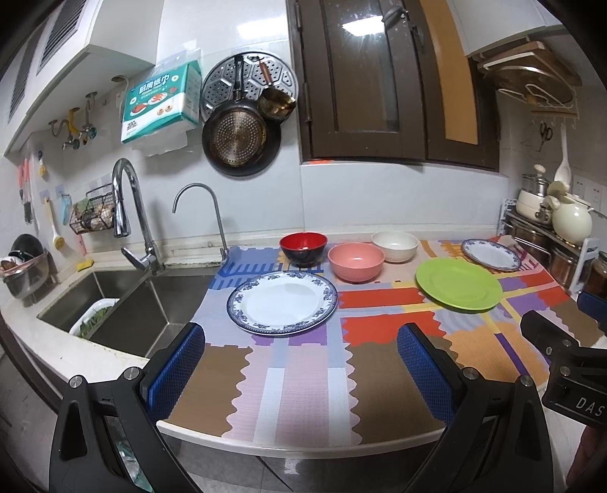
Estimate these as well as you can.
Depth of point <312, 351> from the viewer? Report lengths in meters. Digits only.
0.323
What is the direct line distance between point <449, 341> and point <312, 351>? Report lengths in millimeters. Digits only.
219
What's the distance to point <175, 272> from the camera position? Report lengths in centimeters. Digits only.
62.3
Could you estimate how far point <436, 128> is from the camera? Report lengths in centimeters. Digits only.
55.3
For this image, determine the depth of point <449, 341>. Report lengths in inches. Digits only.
11.6
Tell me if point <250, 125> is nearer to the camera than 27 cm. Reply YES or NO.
NO
